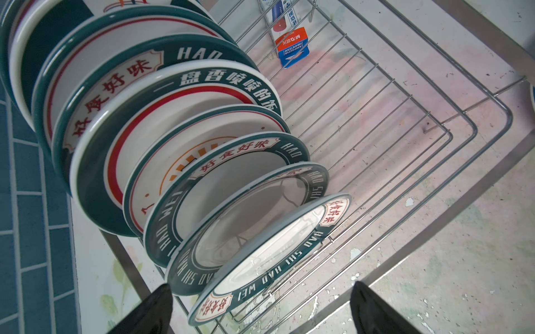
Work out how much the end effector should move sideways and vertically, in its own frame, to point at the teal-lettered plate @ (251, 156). left: 0.6 centimetres, up: 3.3 centimetres
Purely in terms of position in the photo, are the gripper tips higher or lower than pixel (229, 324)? higher
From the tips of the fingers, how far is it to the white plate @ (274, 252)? 11.7 centimetres
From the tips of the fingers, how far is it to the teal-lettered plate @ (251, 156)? 10.1 centimetres
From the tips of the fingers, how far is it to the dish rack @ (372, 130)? 27.1 centimetres
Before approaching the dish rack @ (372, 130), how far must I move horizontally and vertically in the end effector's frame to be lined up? right: 16.7 centimetres, up: 2.9 centimetres
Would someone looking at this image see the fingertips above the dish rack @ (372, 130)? no
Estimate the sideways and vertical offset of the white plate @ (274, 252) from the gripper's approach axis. right: 1.7 centimetres, down: 7.0 centimetres
